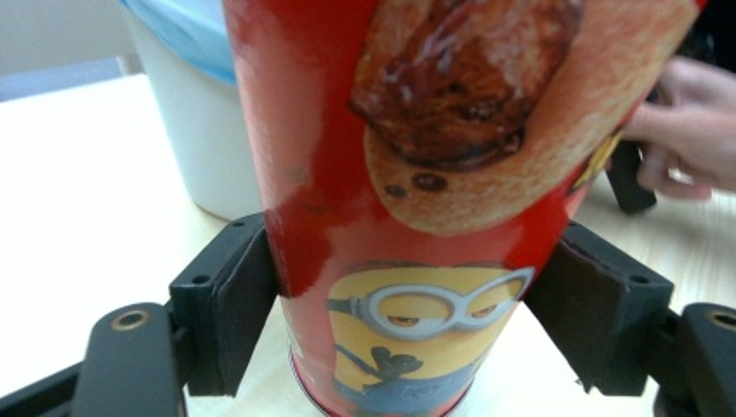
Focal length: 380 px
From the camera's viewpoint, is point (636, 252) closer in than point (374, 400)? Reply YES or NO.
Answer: NO
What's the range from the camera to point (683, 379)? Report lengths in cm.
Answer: About 6.3 cm
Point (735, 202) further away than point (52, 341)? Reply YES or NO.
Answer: YES
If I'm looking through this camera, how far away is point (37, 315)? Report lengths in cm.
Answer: About 18.9 cm
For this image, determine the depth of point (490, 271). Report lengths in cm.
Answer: About 6.3 cm
